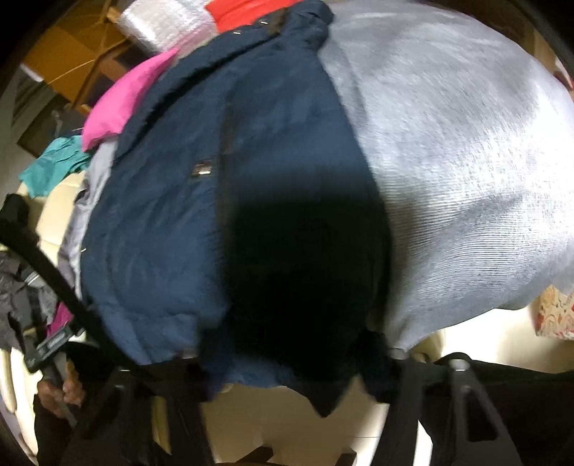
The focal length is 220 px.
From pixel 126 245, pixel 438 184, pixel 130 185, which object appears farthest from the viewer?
pixel 130 185

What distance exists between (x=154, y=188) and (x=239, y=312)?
11.0 cm

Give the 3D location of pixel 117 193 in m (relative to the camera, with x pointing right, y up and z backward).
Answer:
(-0.193, 0.065, -0.183)

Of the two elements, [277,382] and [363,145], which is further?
[277,382]

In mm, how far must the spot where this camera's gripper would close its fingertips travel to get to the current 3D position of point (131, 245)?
125

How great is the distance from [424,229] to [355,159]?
0.037m

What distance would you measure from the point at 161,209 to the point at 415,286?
141 mm

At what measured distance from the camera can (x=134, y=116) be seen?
0.249 meters

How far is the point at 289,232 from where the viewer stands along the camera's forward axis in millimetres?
87

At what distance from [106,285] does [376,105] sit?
255 mm

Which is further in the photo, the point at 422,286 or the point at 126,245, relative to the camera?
the point at 126,245

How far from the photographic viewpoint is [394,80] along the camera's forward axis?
0.257ft

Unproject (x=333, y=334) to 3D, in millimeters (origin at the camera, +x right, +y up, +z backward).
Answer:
(18, -35, -88)

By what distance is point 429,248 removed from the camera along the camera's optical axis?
7.1cm

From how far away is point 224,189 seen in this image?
0.099 m

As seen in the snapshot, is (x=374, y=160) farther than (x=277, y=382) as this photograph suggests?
No

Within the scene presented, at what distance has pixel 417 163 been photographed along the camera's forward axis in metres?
0.070

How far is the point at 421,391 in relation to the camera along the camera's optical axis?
0.050 m

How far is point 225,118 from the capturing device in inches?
4.54

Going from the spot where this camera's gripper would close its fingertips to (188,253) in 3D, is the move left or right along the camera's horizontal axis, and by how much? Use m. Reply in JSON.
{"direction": "left", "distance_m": 0.054}

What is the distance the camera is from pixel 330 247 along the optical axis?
3.23 inches

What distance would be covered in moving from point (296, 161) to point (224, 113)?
3.09 inches

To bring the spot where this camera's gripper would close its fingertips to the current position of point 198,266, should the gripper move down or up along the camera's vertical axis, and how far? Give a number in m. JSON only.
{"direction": "up", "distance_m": 0.029}

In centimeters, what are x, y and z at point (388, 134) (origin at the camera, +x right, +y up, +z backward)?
(4.0, 4.8, -7.5)

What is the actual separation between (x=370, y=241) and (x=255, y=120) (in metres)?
0.082

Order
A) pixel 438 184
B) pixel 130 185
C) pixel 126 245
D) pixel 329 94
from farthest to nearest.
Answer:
1. pixel 130 185
2. pixel 126 245
3. pixel 329 94
4. pixel 438 184

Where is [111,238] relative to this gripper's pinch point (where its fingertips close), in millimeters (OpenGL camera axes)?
(-169, 49, -27)
